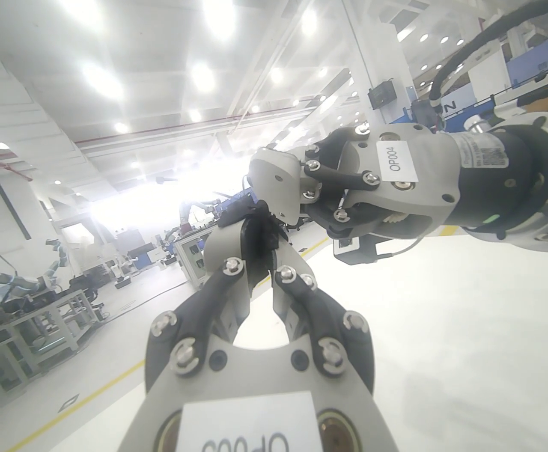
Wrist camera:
Between pixel x=490, y=303 and pixel x=56, y=438, the one lying at greater depth is pixel x=56, y=438.
Between pixel x=239, y=53 and pixel x=80, y=319, the one lying at greater depth is pixel x=239, y=53.
The vector from pixel x=164, y=166 to pixel x=56, y=438 has a length of 26 ft.
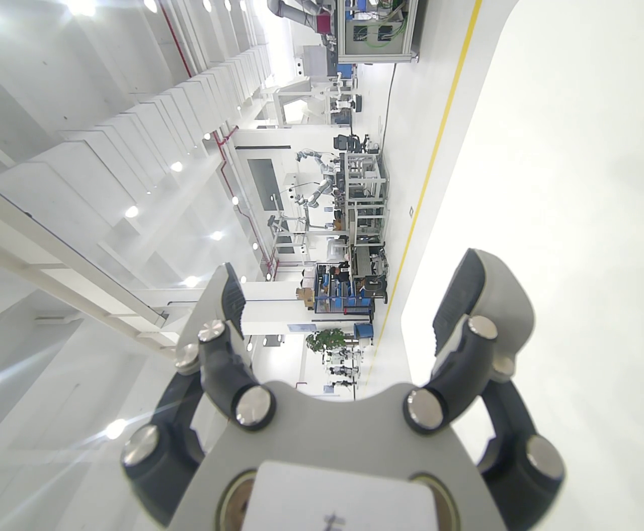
Between pixel x=563, y=408 and pixel x=251, y=144, the one lying at greater depth is pixel x=251, y=144.
Between pixel x=118, y=308 and pixel x=548, y=186, the one lying at greater depth is pixel x=118, y=308.
The vector from pixel x=548, y=186 to pixel x=112, y=129 has a length of 23 ft.
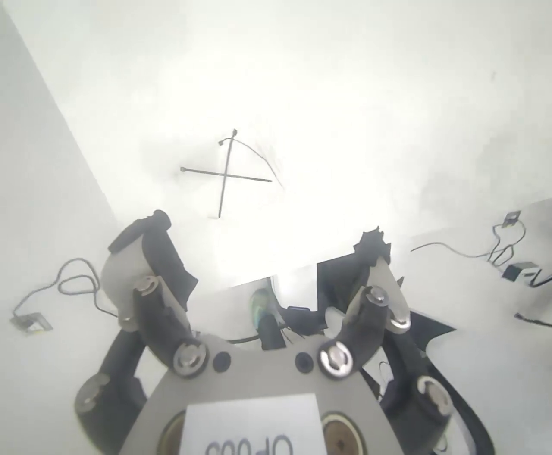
Between pixel x=492, y=181 and pixel x=423, y=103, the one lying at greater depth is pixel x=492, y=181.
Between pixel x=220, y=137 and pixel x=76, y=377, the one lying at greater depth is pixel x=76, y=377.
